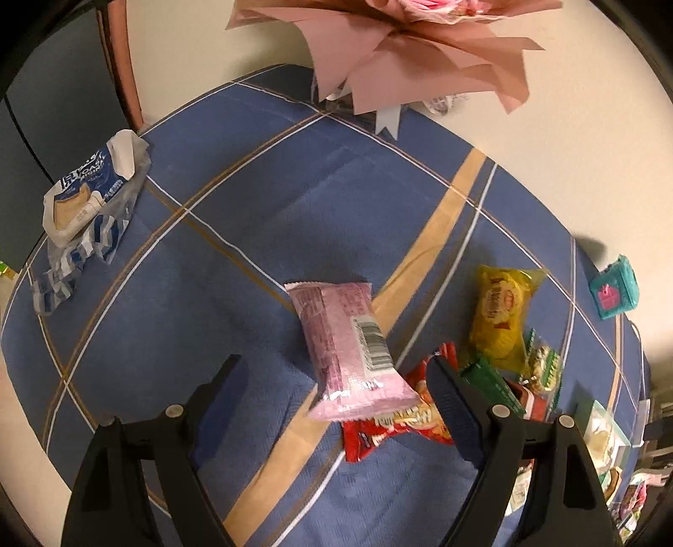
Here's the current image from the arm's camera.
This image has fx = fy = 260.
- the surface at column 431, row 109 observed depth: 20.8 cm.
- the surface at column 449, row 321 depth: 20.7 cm.
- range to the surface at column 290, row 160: 24.9 cm.
